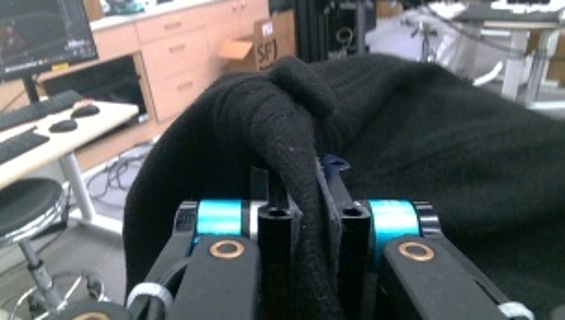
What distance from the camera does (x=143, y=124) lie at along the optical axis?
9.043 ft

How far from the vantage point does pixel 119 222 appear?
6.130 feet

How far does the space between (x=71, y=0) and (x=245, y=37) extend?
173.5 centimetres

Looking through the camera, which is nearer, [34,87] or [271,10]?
[34,87]

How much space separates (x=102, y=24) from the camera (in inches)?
93.11

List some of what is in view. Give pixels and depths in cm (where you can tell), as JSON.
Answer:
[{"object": "cardboard box", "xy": [265, 39], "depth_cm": 299.3}, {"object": "black garment", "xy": [458, 160]}]

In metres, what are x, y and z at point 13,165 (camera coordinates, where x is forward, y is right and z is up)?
(1.172, -0.821, -0.017)

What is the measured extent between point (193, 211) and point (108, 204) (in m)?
2.25

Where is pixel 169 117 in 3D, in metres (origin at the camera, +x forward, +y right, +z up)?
(2.923, -0.835, 0.313)

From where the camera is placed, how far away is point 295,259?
8.4 cm

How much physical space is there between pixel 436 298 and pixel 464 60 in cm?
344.3

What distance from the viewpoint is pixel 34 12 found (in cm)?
145.5

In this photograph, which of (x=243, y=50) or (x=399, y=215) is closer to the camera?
(x=399, y=215)

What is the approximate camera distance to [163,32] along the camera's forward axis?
271.9 cm

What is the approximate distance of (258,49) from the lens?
2.94 m

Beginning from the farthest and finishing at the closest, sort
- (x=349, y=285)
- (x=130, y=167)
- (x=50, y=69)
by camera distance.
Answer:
(x=130, y=167) → (x=50, y=69) → (x=349, y=285)

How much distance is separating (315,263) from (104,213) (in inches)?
86.28

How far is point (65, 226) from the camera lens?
1.95m
